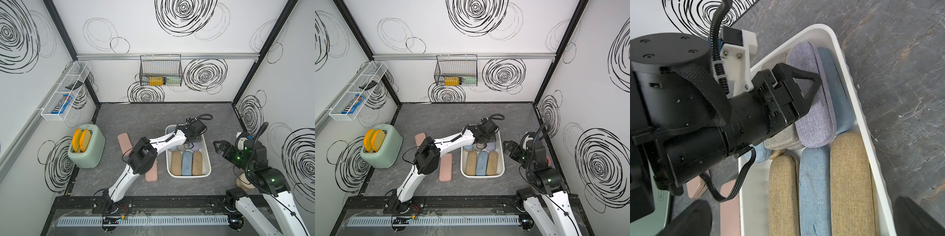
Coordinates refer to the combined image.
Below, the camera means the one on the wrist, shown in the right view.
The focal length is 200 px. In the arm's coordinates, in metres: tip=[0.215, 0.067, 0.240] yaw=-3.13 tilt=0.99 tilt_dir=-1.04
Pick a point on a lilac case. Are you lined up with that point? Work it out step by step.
Lilac case: pixel (816, 124)
Where the gripper would land, going straight down: (907, 187)
Error right in the picture ≈ -0.098 m
Error up in the picture ≈ 0.079 m
Picture right, in the arm's axes = (cos(yaw), sin(yaw)) = (cos(-3.13), sin(-3.13)) = (-1.000, -0.012)
Picture up, in the arm's axes = (-sin(yaw), cos(yaw)) = (0.012, -1.000)
Move = error right × picture right + error up × picture up = -0.098 × (-1.000, -0.012) + 0.079 × (0.012, -1.000) = (0.099, -0.078) m
Target = tip + move = (0.215, 0.067) + (0.099, -0.078) = (0.314, -0.011) m
Length of the move = √(0.099² + (-0.078)²) = 0.126 m
Lined up (within 0.02 m)? 0.126 ≥ 0.02, so no
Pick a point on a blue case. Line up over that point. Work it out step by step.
Blue case: pixel (837, 95)
Where the gripper would land, going straight down: (907, 187)
Error right in the picture ≈ -0.074 m
Error up in the picture ≈ 0.125 m
Picture right, in the arm's axes = (cos(yaw), sin(yaw)) = (cos(-3.13), sin(-3.13)) = (-1.000, -0.012)
Picture up, in the arm's axes = (-sin(yaw), cos(yaw)) = (0.012, -1.000)
Move = error right × picture right + error up × picture up = -0.074 × (-1.000, -0.012) + 0.125 × (0.012, -1.000) = (0.075, -0.124) m
Target = tip + move = (0.215, 0.067) + (0.075, -0.124) = (0.290, -0.057) m
Length of the move = √(0.075² + (-0.124)²) = 0.145 m
Lined up before the move (within 0.02 m)? 0.145 ≥ 0.02, so no
